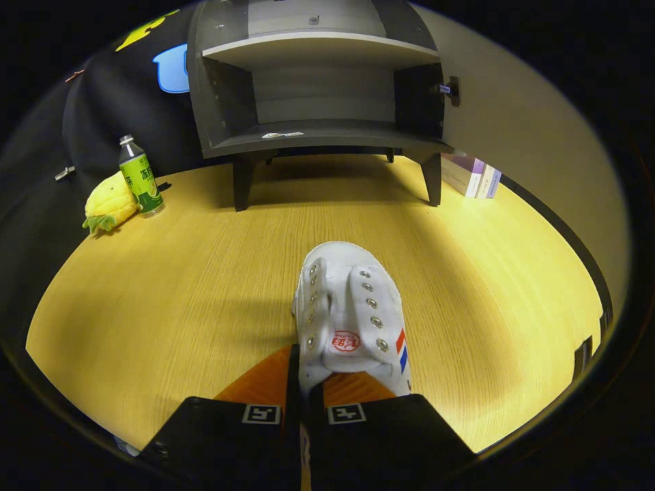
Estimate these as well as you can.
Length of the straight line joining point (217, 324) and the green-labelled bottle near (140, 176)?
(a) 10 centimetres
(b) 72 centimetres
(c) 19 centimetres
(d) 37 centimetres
d
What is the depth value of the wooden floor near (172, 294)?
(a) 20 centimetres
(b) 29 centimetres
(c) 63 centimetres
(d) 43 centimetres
a
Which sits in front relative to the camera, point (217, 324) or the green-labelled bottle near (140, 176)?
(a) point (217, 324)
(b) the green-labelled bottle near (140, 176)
a
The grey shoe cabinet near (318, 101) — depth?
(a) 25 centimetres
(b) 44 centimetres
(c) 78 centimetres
b
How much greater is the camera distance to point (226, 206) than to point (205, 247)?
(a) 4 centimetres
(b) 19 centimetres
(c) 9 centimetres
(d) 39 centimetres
c
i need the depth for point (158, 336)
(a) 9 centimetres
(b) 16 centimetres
b
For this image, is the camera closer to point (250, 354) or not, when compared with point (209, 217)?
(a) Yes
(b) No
a
